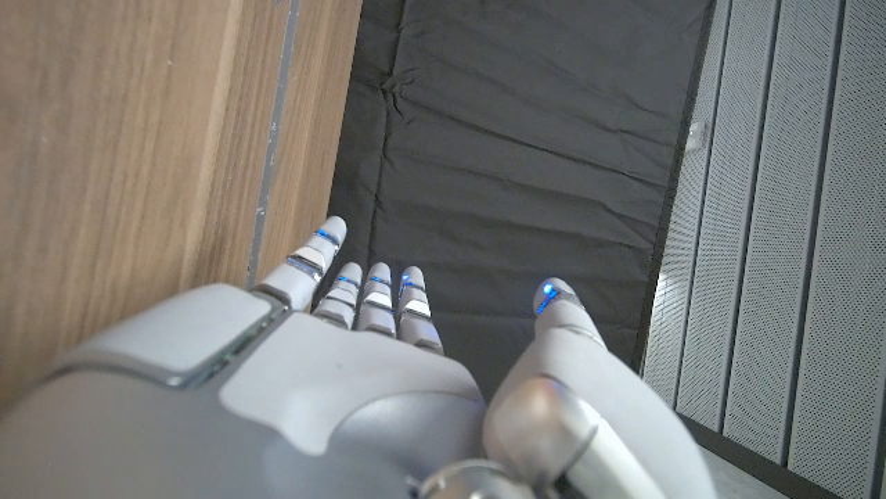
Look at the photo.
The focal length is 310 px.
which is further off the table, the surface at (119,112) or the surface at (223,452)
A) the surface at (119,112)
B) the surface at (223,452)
B
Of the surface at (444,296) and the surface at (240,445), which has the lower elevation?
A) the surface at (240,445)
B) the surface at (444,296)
A
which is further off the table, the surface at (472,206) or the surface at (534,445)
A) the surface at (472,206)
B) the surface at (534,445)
A
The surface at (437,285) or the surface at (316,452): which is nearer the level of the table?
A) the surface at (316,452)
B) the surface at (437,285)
A
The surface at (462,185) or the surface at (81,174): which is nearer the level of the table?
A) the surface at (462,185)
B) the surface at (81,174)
B
